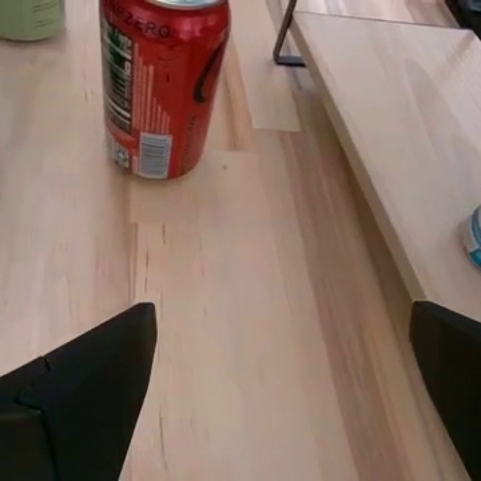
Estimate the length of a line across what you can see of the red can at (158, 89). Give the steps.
Physical span ≈ 6.0 cm
Opposite edges: (104, 89), (215, 89)
Apparent span = 215 − 104 = 111 px
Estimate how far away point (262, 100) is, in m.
0.358
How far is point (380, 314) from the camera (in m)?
0.276
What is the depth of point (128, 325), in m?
0.091
